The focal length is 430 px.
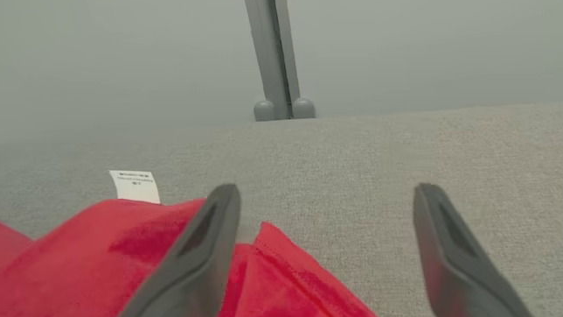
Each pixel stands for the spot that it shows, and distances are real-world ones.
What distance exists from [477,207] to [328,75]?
19.36 inches

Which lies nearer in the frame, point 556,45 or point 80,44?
point 556,45

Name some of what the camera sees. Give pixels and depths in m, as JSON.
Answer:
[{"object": "garment", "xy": [48, 315], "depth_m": 0.190}]

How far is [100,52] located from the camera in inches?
30.82

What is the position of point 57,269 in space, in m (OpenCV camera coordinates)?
(-0.102, 0.051, 0.205)

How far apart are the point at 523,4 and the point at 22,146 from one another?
705 millimetres

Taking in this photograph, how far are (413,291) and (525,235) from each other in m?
0.088

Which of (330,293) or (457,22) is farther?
(457,22)

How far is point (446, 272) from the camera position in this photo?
79mm

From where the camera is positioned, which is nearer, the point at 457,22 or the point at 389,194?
the point at 389,194

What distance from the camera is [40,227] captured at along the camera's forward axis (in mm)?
345

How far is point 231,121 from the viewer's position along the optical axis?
2.696ft

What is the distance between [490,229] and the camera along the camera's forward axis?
27.0 centimetres

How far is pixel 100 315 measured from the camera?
0.613 ft

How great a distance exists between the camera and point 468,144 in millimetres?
361

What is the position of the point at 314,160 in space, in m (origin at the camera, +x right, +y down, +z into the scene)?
(0.029, 0.002, 0.373)

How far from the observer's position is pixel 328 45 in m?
0.712
